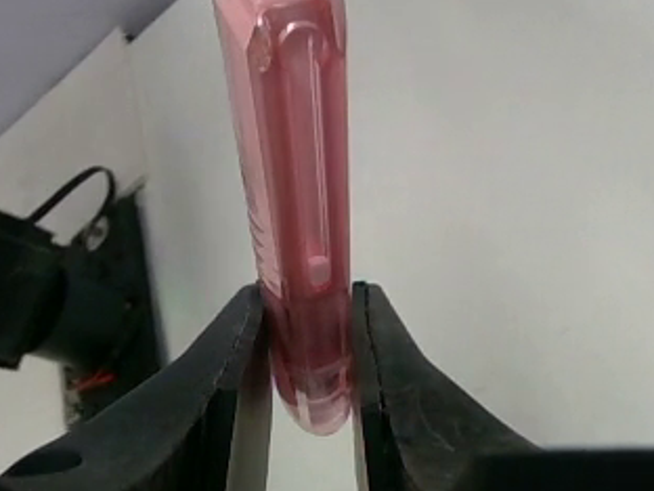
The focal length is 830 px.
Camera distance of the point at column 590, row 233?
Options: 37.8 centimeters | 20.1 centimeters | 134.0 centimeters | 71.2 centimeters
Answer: 37.8 centimeters
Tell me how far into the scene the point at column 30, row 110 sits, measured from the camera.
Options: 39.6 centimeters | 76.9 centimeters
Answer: 76.9 centimeters
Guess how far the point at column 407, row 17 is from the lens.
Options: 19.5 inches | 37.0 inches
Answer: 19.5 inches
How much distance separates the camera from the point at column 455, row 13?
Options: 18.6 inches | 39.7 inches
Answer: 18.6 inches
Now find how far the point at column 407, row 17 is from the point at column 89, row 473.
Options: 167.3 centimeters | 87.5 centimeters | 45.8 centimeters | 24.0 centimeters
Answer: 45.8 centimeters
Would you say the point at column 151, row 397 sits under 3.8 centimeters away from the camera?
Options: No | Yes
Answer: No
